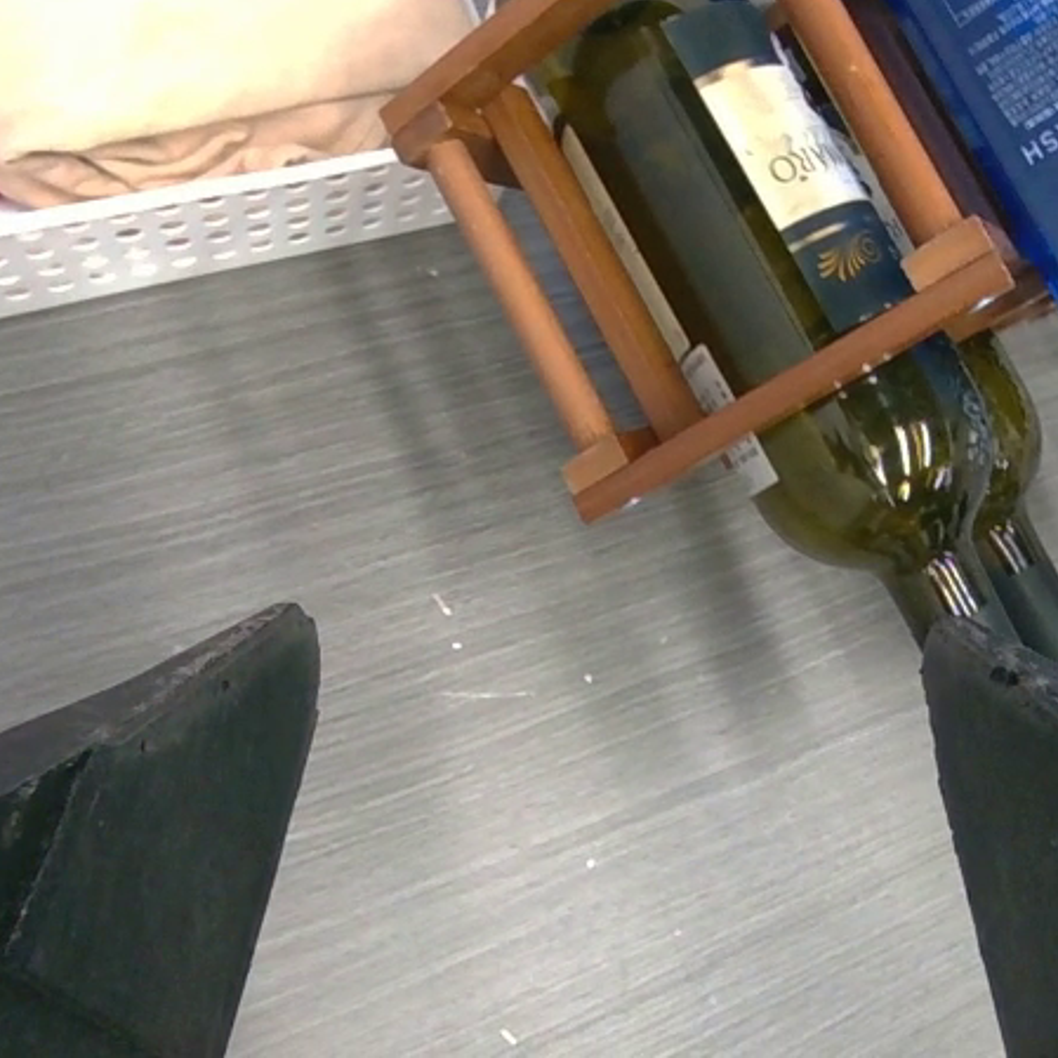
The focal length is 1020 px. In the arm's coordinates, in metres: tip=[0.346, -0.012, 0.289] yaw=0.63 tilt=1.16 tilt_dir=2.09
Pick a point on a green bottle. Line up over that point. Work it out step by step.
Green bottle: at (792, 281)
Where the gripper would land: (455, 722)
Gap right in the picture ≈ 0.071 m
Gap up in the picture ≈ 0.111 m
Picture right, in the arm's axes = (cos(yaw), sin(yaw)) = (cos(0.63), sin(0.63)) = (0.808, 0.589)
Picture up, in the arm's axes = (-sin(yaw), cos(yaw)) = (-0.589, 0.808)
Move = gap right × picture right + gap up × picture up = 0.071 × (0.808, 0.589) + 0.111 × (-0.589, 0.808) = (-0.008, 0.132) m
Target = tip + move = (0.346, -0.012) + (-0.008, 0.132) = (0.338, 0.120) m
Distance to move = √((-0.008)² + 0.132²) = 0.132 m
Lined up to begin with (within 0.02 m)? 0.132 ≥ 0.02, so no
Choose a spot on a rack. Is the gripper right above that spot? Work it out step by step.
Rack: at (672, 434)
Where the gripper would land: (455, 722)
Gap right in the picture ≈ 0.043 m
Gap up in the picture ≈ 0.071 m
Picture right, in the arm's axes = (cos(yaw), sin(yaw)) = (cos(0.63), sin(0.63)) = (0.808, 0.589)
Picture up, in the arm's axes = (-sin(yaw), cos(yaw)) = (-0.589, 0.808)
Move = gap right × picture right + gap up × picture up = 0.043 × (0.808, 0.589) + 0.071 × (-0.589, 0.808) = (-0.007, 0.083) m
Target = tip + move = (0.346, -0.012) + (-0.007, 0.083) = (0.339, 0.071) m
Distance to move = √((-0.007)² + 0.083²) = 0.083 m
Lined up (within 0.02 m)? 0.083 ≥ 0.02, so no
